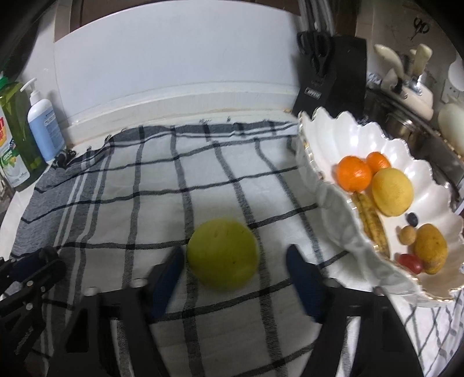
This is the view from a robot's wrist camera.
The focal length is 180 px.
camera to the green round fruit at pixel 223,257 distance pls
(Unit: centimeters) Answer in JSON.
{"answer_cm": 9.7}

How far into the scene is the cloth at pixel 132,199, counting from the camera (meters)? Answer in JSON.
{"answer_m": 0.167}

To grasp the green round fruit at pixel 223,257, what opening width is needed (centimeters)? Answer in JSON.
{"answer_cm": 4.4}

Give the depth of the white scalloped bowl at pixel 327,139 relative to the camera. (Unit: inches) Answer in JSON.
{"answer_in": 8.3}

